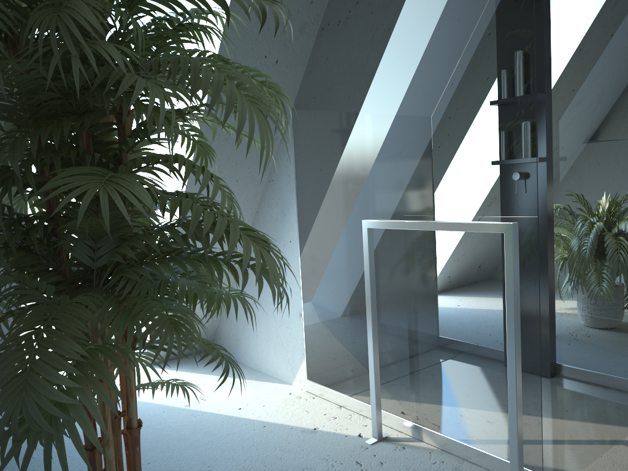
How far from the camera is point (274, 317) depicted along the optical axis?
284 centimetres

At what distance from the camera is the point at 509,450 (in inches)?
64.5

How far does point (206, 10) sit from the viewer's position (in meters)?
1.37

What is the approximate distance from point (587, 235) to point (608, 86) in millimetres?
670

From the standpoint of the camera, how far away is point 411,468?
6.22 feet

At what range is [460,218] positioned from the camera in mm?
1854

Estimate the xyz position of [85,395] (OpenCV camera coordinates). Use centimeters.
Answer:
(-34, 24, 81)

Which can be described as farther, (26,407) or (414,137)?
(414,137)

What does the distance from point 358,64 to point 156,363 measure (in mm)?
1353

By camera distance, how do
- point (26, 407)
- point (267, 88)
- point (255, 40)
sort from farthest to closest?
point (255, 40), point (267, 88), point (26, 407)

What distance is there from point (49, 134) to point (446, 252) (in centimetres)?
131

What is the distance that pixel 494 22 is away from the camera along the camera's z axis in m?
1.68

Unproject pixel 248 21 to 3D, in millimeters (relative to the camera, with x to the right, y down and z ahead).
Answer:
(-259, -841, 2140)

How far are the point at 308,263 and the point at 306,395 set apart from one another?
0.64 m

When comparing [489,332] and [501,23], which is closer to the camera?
[501,23]

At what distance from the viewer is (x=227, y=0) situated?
2.06 metres

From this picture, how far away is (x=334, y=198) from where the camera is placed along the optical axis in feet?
7.75

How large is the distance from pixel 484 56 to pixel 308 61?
3.01 ft

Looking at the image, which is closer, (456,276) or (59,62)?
(59,62)

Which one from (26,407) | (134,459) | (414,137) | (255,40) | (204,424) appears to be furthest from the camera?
(204,424)

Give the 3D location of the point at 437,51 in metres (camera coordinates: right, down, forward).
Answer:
(0.42, -0.63, 1.86)

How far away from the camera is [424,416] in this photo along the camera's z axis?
6.80 ft

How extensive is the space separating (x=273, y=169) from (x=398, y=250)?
0.90 m
